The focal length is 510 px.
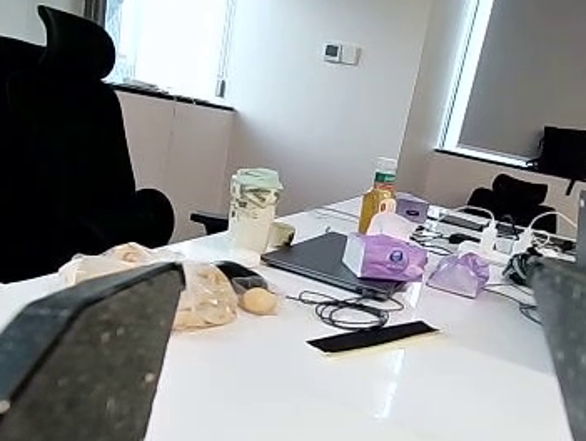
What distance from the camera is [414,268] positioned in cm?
77.2

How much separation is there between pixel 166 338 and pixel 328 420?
1.148ft

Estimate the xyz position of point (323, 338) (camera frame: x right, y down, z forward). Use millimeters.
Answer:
(34, 132, 563)

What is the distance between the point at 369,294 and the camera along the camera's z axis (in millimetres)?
723

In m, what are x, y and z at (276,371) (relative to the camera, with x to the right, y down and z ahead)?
(-0.015, 0.144, 0.483)

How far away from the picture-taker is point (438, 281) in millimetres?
815

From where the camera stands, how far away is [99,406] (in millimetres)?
77

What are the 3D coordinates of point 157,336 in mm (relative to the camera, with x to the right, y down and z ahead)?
(-23, 21, 94)

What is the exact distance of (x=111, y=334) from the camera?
0.262ft

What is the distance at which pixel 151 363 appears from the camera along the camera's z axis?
0.299ft

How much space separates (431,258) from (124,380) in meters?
0.940

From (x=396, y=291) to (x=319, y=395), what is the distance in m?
0.342

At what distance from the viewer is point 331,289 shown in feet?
2.396

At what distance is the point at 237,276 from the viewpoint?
682 millimetres

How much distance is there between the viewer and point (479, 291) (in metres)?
0.808
